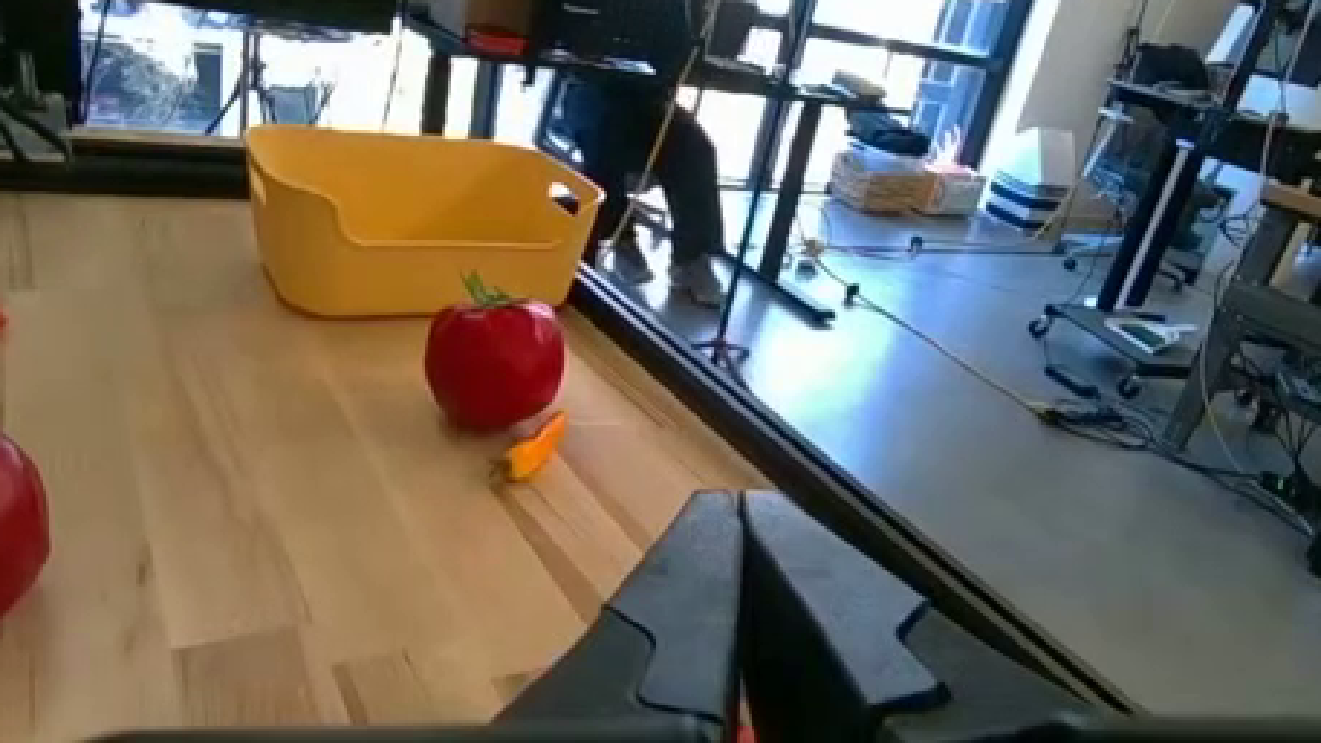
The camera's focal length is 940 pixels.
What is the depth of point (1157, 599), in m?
2.157
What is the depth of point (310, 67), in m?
3.298
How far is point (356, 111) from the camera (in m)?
3.397
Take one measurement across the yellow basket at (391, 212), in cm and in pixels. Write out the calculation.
True span ~ 19.3 cm
Edges: (255, 216), (586, 242)
Span in pixels = sqrt((586 - 255)**2 + (242 - 216)**2) = 332 px
